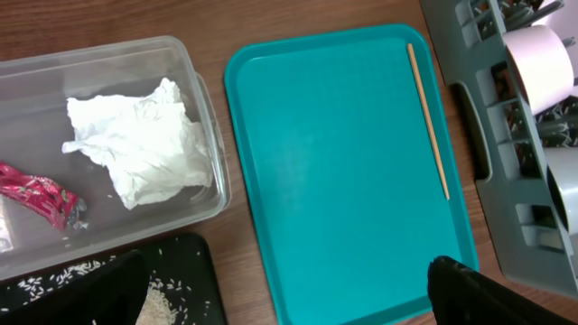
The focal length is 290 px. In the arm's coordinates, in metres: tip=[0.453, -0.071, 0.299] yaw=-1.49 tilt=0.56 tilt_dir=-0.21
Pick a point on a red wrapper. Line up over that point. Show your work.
Red wrapper: at (34, 190)
Where the gripper would land: (247, 205)
Offset right in the image ≈ -0.237 m
Offset up in the image ≈ 0.017 m
Image right, in the arm's axes = (cos(yaw), sin(yaw)) = (cos(-1.49), sin(-1.49)) = (0.081, -0.997)
Image up, in the arm's axes = (-sin(yaw), cos(yaw)) = (0.997, 0.081)
Move = offset right × image right + offset up × image up = -0.237 × (0.081, -0.997) + 0.017 × (0.997, 0.081) = (-0.002, 0.238) m
Target = tip + move = (0.453, -0.071) + (-0.002, 0.238) = (0.451, 0.167) m
Distance to move = √((-0.002)² + 0.238²) = 0.238 m
Lined up before the move (within 0.02 m)? 0.238 ≥ 0.02, so no
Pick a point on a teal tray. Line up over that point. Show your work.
Teal tray: at (358, 220)
Where the gripper would land: (247, 205)
Offset right in the image ≈ 0.155 m
Offset up in the image ≈ -0.022 m
Image right, in the arm's axes = (cos(yaw), sin(yaw)) = (cos(-1.49), sin(-1.49)) = (0.081, -0.997)
Image up, in the arm's axes = (-sin(yaw), cos(yaw)) = (0.997, 0.081)
Move = offset right × image right + offset up × image up = 0.155 × (0.081, -0.997) + (-0.022) × (0.997, 0.081) = (-0.009, -0.156) m
Target = tip + move = (0.453, -0.071) + (-0.009, -0.156) = (0.444, -0.227) m
Distance to move = √((-0.009)² + (-0.156)²) = 0.156 m
Lined up before the move (within 0.02 m)? 0.156 ≥ 0.02, so no
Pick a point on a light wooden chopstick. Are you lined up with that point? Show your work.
Light wooden chopstick: at (410, 46)
Where the gripper would land: (247, 205)
Offset right in the image ≈ 0.238 m
Offset up in the image ≈ 0.240 m
Image right, in the arm's axes = (cos(yaw), sin(yaw)) = (cos(-1.49), sin(-1.49)) = (0.081, -0.997)
Image up, in the arm's axes = (-sin(yaw), cos(yaw)) = (0.997, 0.081)
Move = offset right × image right + offset up × image up = 0.238 × (0.081, -0.997) + 0.240 × (0.997, 0.081) = (0.259, -0.218) m
Target = tip + move = (0.453, -0.071) + (0.259, -0.218) = (0.712, -0.289) m
Distance to move = √(0.259² + (-0.218)²) = 0.339 m
Lined up (within 0.02 m)? 0.339 ≥ 0.02, so no
